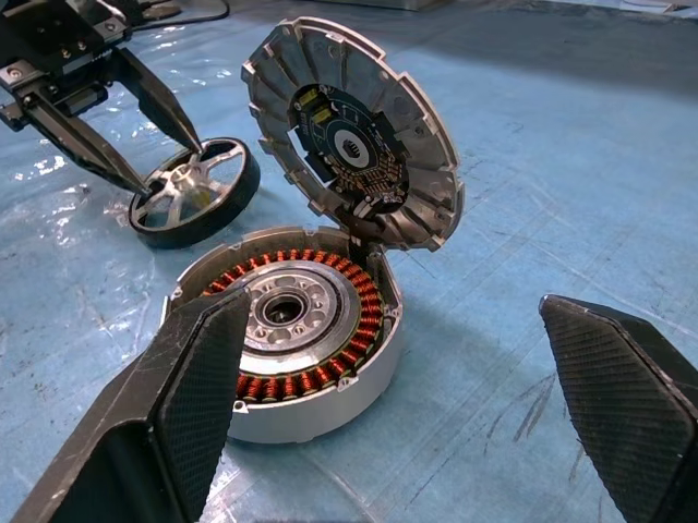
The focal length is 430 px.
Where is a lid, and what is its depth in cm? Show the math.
Position in the image: (378, 168)
Edges: (270, 33), (443, 242)
Size in the image = sqrt((443 - 270)^2 + (242 - 33)^2) = 271 px
Real size ≈ 8.9 cm
Distance from the camera = focal length * real size / size in the image = 430 * 8.9 / 271 = 14.1 cm
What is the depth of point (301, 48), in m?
0.127
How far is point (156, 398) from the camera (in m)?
0.061
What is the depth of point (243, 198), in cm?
25.0
